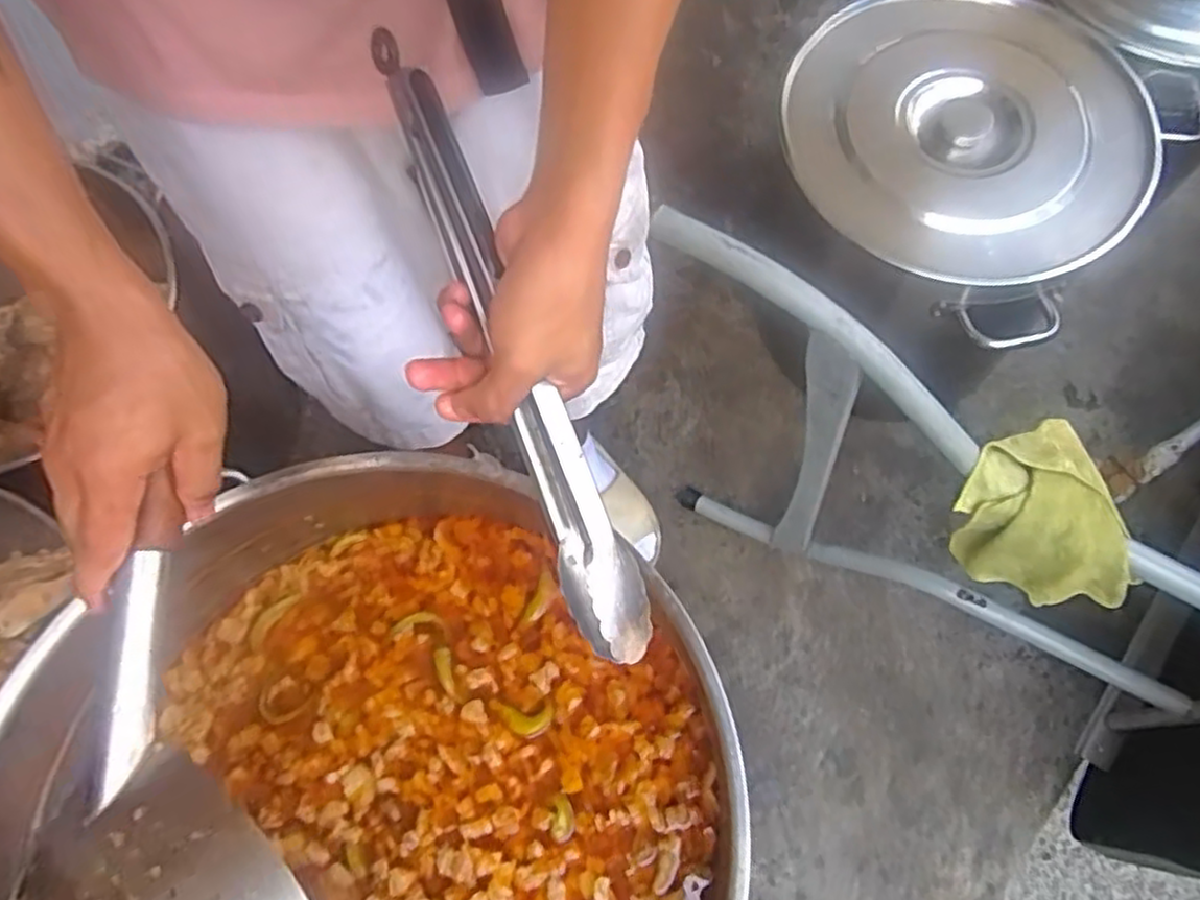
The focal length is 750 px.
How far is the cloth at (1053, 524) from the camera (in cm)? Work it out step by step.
Edge pixels: (1047, 418), (1047, 606)
Actual size ~ 18.4 cm
Apparent size = 606 - 418 = 188 px
Depth = focal length * actual size / apparent size = 750 * 18.4 / 188 = 73.4 cm
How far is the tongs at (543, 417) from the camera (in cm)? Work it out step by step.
Edge pixels: (390, 32), (619, 663)
Actual size ~ 37.8 cm
Apparent size = sqrt((619 - 390)**2 + (663 - 32)**2) = 671 px
Depth = focal length * actual size / apparent size = 750 * 37.8 / 671 = 42.3 cm
